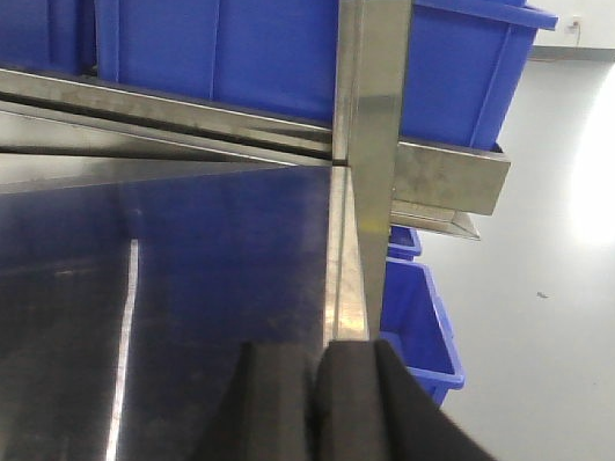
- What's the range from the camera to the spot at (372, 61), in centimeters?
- 52.0 centimeters
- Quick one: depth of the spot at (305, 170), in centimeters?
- 56.3 centimeters
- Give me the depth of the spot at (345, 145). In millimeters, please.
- 558 millimeters
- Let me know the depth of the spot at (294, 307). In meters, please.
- 0.339 meters
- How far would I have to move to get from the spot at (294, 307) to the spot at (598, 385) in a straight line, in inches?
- 57.6 inches
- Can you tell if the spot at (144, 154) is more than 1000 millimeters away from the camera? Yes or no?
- no
